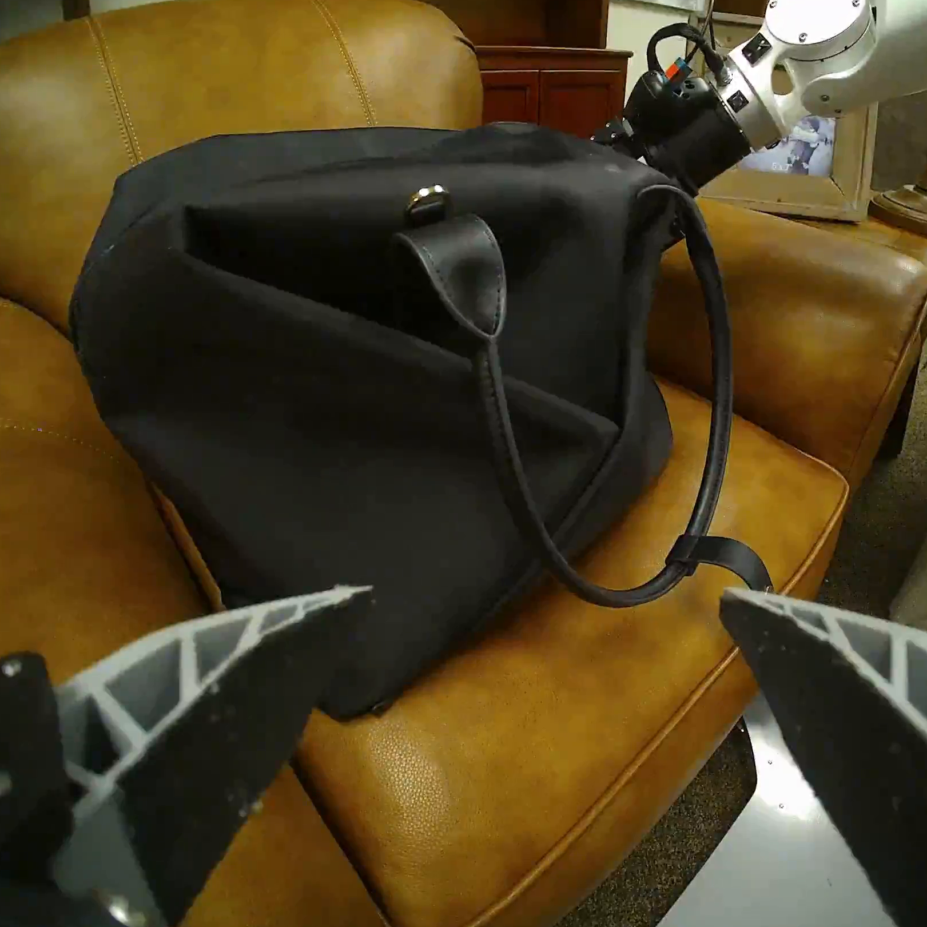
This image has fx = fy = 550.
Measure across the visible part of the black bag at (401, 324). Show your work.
Physical span ≈ 30.2 cm
Opposite edges: (342, 130), (491, 616)
Span in the image = √((491 − 342)² + (616 − 130)²) = 508 px
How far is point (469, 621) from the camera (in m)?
0.302
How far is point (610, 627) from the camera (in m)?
0.388
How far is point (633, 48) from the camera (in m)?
2.406
